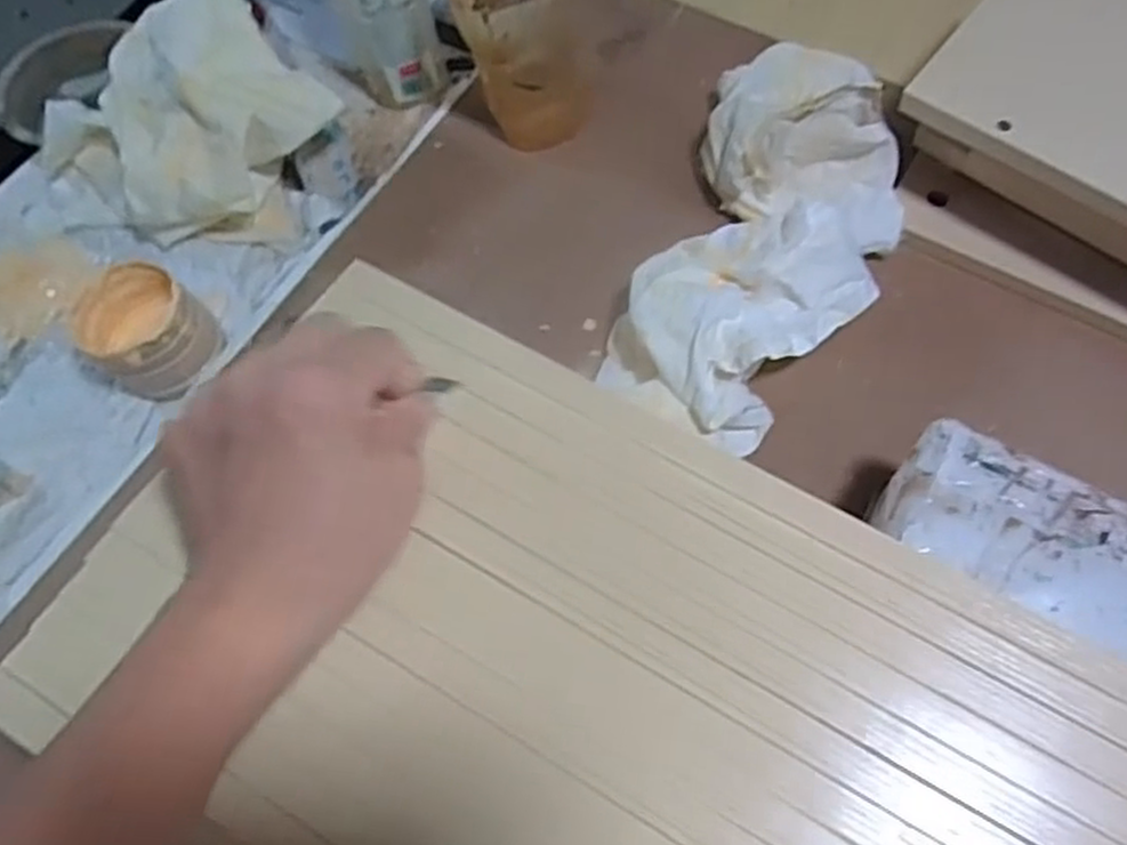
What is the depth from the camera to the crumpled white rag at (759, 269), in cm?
54.8
